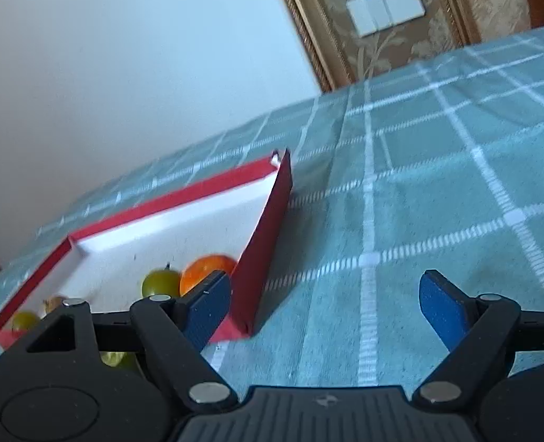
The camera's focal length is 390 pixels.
<question>Figure out whether the point at column 353, row 103 or the point at column 68, row 135 is nearer the camera.</question>
<answer>the point at column 353, row 103</answer>
<question>Looking at this photo, would you say the point at column 104, row 61 is nearer to the camera than the point at column 472, row 260?</question>
<answer>no</answer>
<question>camera distance: the point at column 237, row 169 less than the point at column 237, row 373?</question>
<answer>no</answer>
<question>What is the distance between the camera and the point at column 508, row 75 (millimetres)? Roughly is fine.</question>
<answer>377 mm</answer>
<question>Checking: how far is the point at column 237, row 169 from the point at column 237, row 373 (millimetres)? Roughly is fine.</question>
<answer>225 mm</answer>
<question>Quick check: how far is the point at column 68, row 135 from the point at column 508, row 75 (millimetres)? Roughly is fine.</question>
<answer>1036 mm</answer>
